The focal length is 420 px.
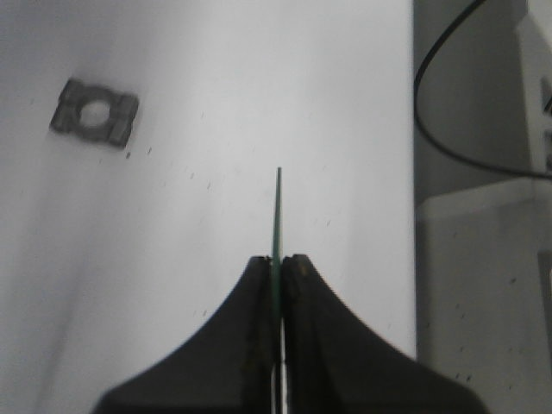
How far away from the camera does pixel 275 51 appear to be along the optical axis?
350 mm

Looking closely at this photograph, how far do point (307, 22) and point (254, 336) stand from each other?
332mm

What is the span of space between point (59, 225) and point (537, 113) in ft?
1.53

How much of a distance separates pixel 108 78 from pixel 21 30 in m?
0.08

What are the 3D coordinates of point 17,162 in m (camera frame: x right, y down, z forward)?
(-0.180, -0.018, 0.297)

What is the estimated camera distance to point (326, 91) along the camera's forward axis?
1.118ft

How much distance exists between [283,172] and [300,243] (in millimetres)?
55

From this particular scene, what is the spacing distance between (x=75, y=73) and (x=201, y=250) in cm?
17.0

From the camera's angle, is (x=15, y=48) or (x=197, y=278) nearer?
(x=197, y=278)

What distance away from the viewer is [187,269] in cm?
28.2

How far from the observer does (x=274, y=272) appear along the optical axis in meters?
0.12

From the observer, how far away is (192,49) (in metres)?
0.34

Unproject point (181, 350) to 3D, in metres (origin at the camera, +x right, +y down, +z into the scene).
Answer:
(-0.016, 0.028, 0.073)

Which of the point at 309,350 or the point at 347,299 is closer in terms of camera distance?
the point at 309,350

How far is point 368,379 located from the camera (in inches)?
2.42

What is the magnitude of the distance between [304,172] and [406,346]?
0.14 m

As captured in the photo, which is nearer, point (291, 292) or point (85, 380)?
point (291, 292)

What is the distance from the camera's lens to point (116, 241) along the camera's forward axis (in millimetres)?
284

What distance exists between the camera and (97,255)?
0.28m

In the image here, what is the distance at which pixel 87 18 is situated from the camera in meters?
0.34

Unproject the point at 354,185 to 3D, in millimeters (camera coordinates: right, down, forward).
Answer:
(58, -1, 314)

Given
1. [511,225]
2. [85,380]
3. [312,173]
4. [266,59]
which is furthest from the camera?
[511,225]

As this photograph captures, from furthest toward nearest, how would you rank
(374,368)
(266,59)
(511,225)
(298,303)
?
(511,225) > (266,59) > (298,303) > (374,368)
